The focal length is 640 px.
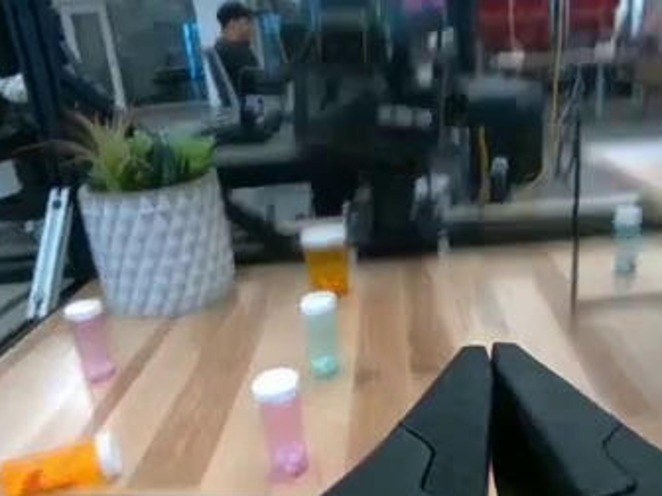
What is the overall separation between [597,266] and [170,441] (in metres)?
0.432

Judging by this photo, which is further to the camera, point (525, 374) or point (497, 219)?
point (497, 219)

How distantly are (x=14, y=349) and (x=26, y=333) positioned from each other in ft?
0.143

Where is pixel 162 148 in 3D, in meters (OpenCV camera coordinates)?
(-0.157, -0.094, 0.641)

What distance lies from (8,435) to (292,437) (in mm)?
201

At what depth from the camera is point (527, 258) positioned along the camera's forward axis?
0.652 metres

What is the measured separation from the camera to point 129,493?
14.79 inches

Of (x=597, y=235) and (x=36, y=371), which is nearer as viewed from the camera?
(x=36, y=371)

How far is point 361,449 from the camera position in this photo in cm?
38.5

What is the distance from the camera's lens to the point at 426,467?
0.205 feet

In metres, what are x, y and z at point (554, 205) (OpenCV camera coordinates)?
(0.278, -0.053, 0.763)

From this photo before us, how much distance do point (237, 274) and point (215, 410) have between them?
27.0 centimetres

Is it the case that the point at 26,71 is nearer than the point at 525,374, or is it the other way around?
the point at 525,374

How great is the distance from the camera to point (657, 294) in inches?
21.28

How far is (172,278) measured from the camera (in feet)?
2.092

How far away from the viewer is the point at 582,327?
0.497 meters

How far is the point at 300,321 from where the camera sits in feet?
1.868

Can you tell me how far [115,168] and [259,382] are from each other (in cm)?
33.2

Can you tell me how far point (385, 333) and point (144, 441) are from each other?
0.660 feet

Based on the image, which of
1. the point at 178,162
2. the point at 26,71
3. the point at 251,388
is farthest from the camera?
the point at 26,71

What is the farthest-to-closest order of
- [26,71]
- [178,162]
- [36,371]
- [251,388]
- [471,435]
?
1. [26,71]
2. [178,162]
3. [36,371]
4. [251,388]
5. [471,435]

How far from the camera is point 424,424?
73mm

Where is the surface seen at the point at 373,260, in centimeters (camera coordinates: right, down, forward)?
(4.9, 1.4, 69.9)
